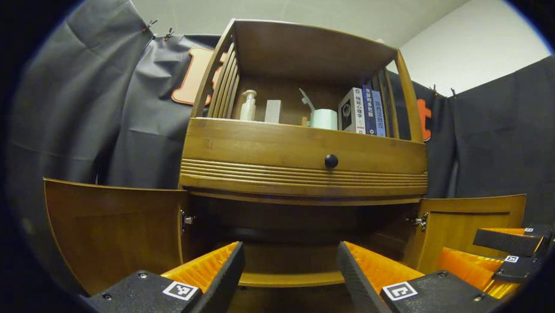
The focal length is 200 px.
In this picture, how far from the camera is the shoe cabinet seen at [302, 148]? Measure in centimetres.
roughly 33.8 centimetres
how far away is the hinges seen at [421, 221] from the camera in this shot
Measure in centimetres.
roughly 31.8 centimetres
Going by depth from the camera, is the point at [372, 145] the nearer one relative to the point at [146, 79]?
yes
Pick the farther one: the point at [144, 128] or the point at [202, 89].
the point at [144, 128]
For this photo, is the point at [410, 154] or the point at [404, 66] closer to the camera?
the point at [410, 154]
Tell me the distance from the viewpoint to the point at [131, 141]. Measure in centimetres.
roughly 53.0 centimetres
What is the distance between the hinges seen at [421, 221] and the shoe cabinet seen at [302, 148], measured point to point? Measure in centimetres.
roughly 32.8 centimetres
